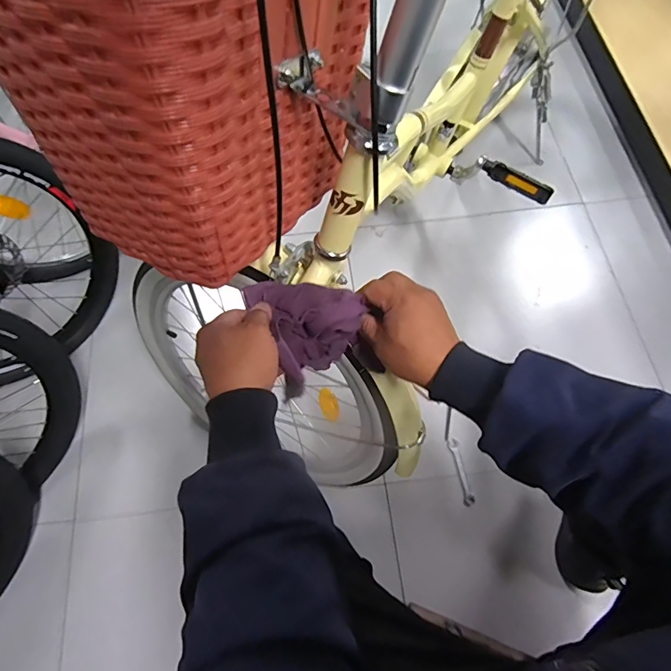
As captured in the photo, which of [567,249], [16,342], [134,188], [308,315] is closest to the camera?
[134,188]

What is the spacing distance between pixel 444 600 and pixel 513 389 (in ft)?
2.004

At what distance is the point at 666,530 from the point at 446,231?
869 millimetres

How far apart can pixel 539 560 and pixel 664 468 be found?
0.605 meters

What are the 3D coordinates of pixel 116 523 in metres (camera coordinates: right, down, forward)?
(-0.437, 0.374, 0.876)

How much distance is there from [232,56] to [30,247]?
78.0 centimetres

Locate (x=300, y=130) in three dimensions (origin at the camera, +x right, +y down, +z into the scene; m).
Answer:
(-0.033, -0.191, 0.413)

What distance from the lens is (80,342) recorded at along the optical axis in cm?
92.1

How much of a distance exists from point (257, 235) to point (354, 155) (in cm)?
11.6

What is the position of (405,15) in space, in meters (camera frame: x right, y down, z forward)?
(0.047, -0.215, 0.301)

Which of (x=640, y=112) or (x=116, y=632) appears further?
(x=640, y=112)

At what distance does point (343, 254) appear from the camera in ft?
1.528

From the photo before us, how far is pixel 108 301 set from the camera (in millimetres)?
941

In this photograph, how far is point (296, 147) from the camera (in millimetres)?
423

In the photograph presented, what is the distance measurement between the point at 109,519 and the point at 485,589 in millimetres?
727

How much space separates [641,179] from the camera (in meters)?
1.113

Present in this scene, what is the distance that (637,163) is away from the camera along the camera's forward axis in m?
1.126

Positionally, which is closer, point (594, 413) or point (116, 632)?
point (594, 413)

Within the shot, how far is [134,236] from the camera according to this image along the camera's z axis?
39.2 centimetres

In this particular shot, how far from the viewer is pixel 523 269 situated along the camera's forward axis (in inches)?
41.61

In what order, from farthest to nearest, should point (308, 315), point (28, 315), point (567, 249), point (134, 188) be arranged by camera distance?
point (567, 249)
point (28, 315)
point (308, 315)
point (134, 188)

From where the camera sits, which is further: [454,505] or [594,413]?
[454,505]

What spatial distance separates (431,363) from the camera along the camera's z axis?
1.398 feet
